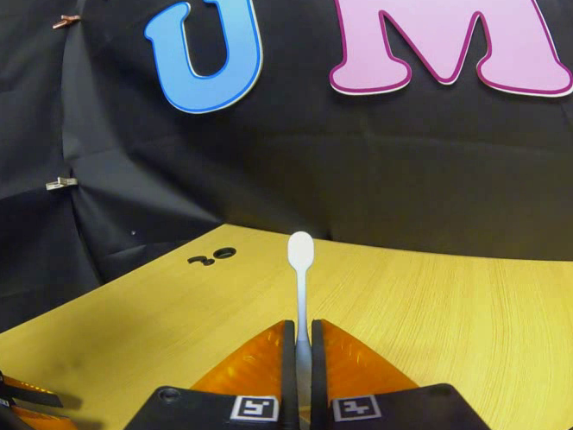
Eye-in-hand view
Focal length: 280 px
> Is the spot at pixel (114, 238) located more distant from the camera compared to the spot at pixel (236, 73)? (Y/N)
Y
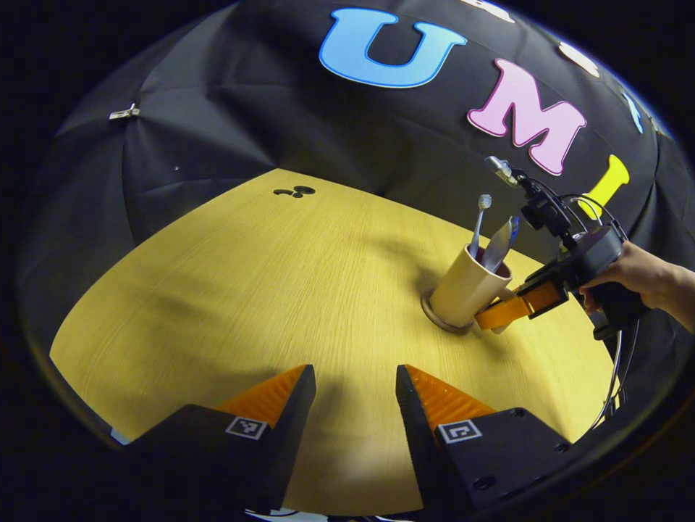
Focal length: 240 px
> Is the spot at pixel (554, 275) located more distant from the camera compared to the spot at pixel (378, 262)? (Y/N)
N
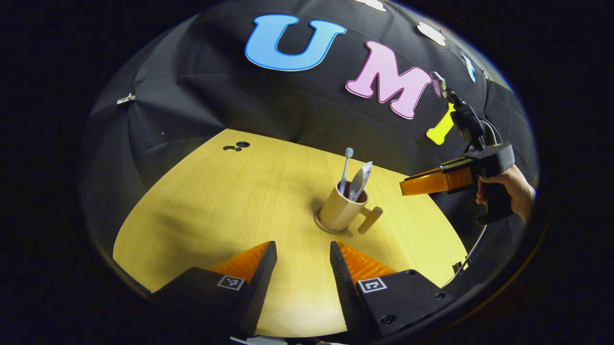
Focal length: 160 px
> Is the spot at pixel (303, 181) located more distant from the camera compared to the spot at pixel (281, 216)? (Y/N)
Y
